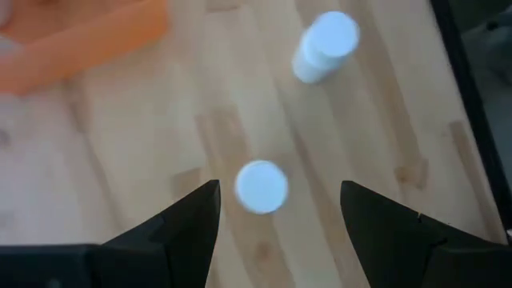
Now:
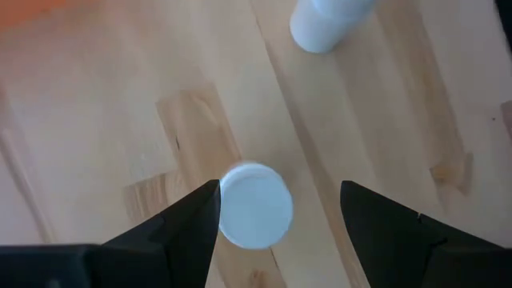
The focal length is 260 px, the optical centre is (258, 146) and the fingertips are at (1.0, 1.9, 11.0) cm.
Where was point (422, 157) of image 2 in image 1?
[388, 161]
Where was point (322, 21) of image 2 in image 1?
[310, 64]
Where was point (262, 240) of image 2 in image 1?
[265, 208]
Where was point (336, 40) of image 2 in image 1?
[324, 76]
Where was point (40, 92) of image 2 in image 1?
[114, 109]
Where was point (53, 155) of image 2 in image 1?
[121, 153]
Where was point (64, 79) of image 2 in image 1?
[132, 100]
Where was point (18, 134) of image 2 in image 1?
[98, 138]
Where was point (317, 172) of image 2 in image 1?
[308, 169]
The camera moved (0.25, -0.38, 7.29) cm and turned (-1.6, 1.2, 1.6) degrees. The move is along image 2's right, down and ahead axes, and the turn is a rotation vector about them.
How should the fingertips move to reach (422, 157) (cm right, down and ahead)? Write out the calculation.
Match in image 1: (388, 161)
Lens distortion: small
Without the rotation = (388, 161) rotated by (1.6, -1.2, -1.6) degrees = (381, 150)
Parallax in x = 381 - 422 = -41 px
Pixels from centre = 381 - 258 = 123 px
Depth = (focal length * move right - pixels from centre * move ahead) / parallax = (260 * 0.25 - 123 * 7.29) / (-41) = (65 - 896.67) / (-41) = -831.67 / (-41) = 20.3 cm
Right of the camera = (x - centre x) * depth / focal length = (422 - 258) * 20.3 / 260 = 12.8 cm
Down from the camera = (y - centre y) * depth / focal length = (157 - 146) * 20.3 / 260 = 0.9 cm
From the fingertips = (right, down, depth) - fingertips = (12.8, 0.9, 20.3) - (1.0, 1.9, 11.0) = (11.8, -1.0, 9.3) cm
Between the fingers? no
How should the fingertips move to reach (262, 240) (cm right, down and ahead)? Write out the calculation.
Match in image 1: (265, 208)
Lens distortion: small
Without the rotation = (265, 208) rotated by (1.6, -1.2, -1.6) degrees = (261, 200)
Parallax in y = 200 - 240 = -40 px
Pixels from centre = 200 - 146 = 54 px
Depth = (focal length * move down - pixels from centre * move ahead) / parallax = (260 * (-0.38) - 54 * 7.29) / (-40) = (-98.8 - 393.66) / (-40) = -492.46 / (-40) = 12.3 cm
Right of the camera = (x - centre x) * depth / focal length = (262 - 258) * 12.3 / 260 = 0.2 cm
Down from the camera = (y - centre y) * depth / focal length = (240 - 146) * 12.3 / 260 = 4.4 cm
From the fingertips = (right, down, depth) - fingertips = (0.2, 4.4, 12.3) - (1.0, 1.9, 11.0) = (-0.8, 2.5, 1.3) cm
Between the fingers? no
